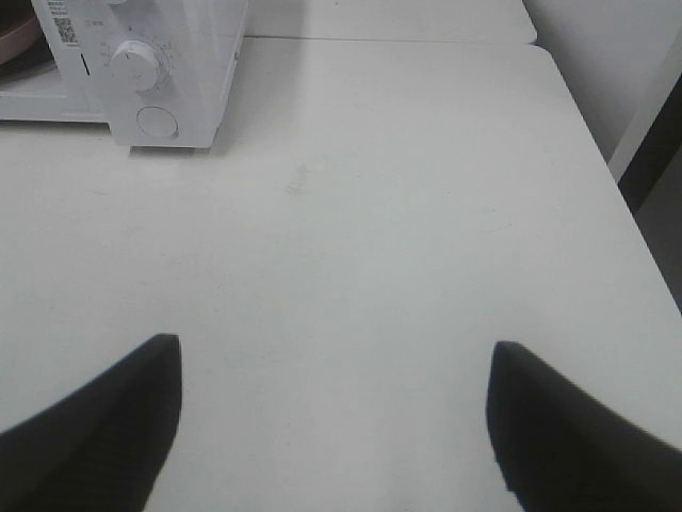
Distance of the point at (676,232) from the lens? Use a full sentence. The distance from the camera to the point at (676,232) is 73.5 cm.
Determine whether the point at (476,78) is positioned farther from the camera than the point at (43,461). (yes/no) Yes
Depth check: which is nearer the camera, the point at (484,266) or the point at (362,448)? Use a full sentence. Out of the point at (484,266) and the point at (362,448), closest to the camera is the point at (362,448).
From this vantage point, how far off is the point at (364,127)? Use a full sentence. The point at (364,127) appears at a camera distance of 57.2 cm.
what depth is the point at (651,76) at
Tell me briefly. The point at (651,76) is at a depth of 55.1 cm.
